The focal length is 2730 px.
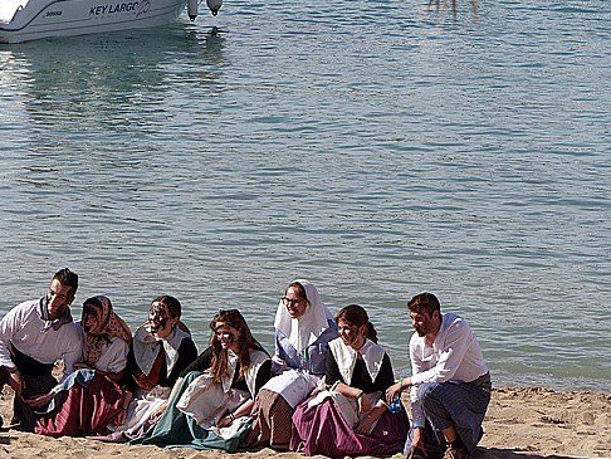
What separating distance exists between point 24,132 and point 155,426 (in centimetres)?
2290

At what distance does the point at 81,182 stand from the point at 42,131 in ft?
19.8

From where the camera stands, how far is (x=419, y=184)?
3168cm

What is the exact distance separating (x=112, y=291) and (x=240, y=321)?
8537 millimetres

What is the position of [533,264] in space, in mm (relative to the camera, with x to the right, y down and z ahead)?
(2106, 325, 25251)

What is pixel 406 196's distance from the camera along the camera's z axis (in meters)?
30.5

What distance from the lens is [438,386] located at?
46.4 ft

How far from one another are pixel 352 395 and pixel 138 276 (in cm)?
972

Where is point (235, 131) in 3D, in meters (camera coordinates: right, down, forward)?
(-0.96, -1.35, 37.74)

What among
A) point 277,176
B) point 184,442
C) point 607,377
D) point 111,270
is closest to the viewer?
point 184,442

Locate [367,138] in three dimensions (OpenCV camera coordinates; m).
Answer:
(0.83, -1.21, 36.63)

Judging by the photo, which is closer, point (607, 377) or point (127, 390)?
point (127, 390)

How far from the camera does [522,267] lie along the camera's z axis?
25082mm

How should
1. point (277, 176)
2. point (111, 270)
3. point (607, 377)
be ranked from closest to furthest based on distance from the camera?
point (607, 377), point (111, 270), point (277, 176)

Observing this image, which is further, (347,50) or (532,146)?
(347,50)

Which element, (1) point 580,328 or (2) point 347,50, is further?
(2) point 347,50

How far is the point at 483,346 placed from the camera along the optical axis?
20.9 m

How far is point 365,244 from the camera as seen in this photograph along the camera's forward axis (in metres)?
26.6

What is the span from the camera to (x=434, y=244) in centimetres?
2657

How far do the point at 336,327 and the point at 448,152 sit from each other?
65.3ft

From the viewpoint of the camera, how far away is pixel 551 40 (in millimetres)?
52013

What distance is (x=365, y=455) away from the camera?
1452 cm

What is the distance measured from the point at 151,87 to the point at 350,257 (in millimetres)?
18948
